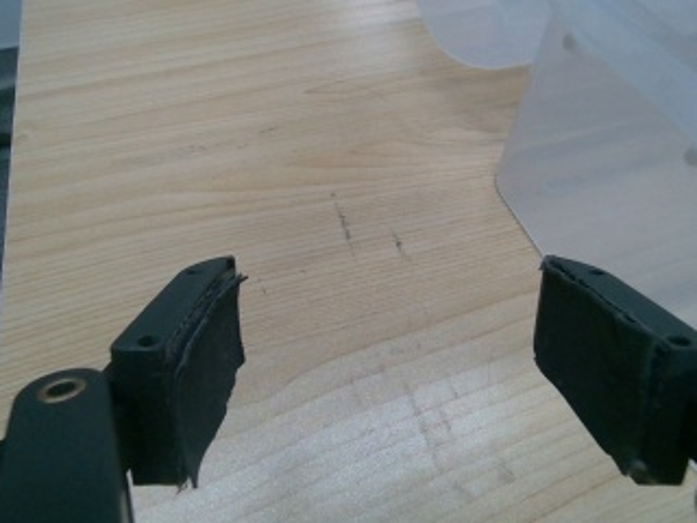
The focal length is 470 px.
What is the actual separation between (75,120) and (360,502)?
0.863ft

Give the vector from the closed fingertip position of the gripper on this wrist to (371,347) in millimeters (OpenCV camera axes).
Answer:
(2, 31, 99)

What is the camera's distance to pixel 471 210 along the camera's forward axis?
0.30 m

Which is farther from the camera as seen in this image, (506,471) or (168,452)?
(506,471)

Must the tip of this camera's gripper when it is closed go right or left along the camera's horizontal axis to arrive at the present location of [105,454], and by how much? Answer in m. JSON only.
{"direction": "left", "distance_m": 0.036}

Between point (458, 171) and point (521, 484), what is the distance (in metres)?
0.21

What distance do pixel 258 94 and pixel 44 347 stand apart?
0.23m

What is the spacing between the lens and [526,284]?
0.861 feet

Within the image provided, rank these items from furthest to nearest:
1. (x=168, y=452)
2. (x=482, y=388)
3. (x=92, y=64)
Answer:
(x=92, y=64) > (x=482, y=388) > (x=168, y=452)

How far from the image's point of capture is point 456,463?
0.18 metres

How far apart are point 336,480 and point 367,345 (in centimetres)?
6.1

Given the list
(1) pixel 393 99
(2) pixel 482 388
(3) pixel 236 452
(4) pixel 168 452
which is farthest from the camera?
(1) pixel 393 99

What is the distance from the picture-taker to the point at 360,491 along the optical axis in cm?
16.9

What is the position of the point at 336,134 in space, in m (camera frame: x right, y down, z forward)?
(-0.008, -0.089, 0.328)

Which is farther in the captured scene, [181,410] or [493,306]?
[493,306]

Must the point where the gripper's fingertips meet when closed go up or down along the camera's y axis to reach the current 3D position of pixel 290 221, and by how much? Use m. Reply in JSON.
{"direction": "up", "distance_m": 0.029}

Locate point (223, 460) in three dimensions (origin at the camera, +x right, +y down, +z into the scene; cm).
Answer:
(-4.4, 7.1, 16.6)

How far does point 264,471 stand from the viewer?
0.547 feet

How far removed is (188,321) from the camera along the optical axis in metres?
0.08

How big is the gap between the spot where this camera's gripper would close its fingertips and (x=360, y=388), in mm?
95

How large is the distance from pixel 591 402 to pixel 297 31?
0.42 meters

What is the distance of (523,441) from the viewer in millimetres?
196

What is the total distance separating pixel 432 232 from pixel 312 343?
10.9 cm

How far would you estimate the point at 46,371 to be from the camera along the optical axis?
174mm

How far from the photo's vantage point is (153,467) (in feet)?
0.23

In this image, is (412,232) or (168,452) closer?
(168,452)

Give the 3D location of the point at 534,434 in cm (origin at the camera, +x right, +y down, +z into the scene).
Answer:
(7.8, 7.3, 19.9)
